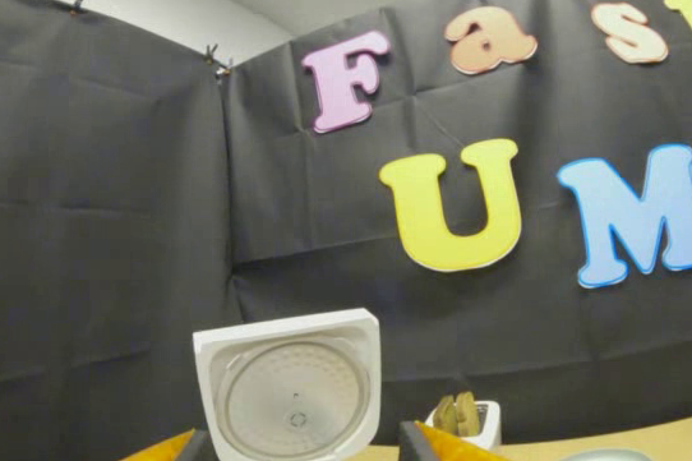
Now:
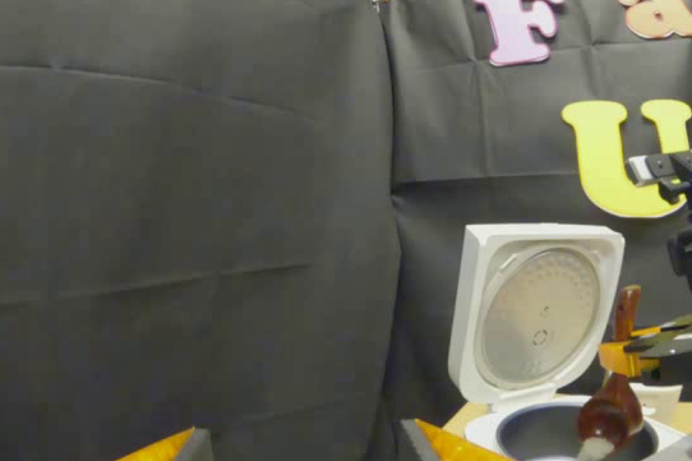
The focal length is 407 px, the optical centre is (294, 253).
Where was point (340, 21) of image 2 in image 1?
[176, 105]
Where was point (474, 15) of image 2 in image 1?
[302, 80]
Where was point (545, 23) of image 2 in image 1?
[368, 78]
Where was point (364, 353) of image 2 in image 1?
hidden
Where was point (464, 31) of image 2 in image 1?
[292, 98]
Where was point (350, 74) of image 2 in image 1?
[180, 160]
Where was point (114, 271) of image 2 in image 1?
out of view
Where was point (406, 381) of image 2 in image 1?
hidden
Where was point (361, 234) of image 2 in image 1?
[199, 315]
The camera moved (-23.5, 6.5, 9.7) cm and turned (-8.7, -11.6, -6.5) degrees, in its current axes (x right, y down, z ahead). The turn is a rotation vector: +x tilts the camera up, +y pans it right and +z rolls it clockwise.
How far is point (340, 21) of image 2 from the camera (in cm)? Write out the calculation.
In image 1: (176, 105)
Lens distortion: too large to triangulate
Depth by eye ≈ 111.3 cm
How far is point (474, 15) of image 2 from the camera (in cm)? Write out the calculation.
In image 1: (302, 80)
Lens distortion: too large to triangulate
Depth by eye ≈ 103.9 cm
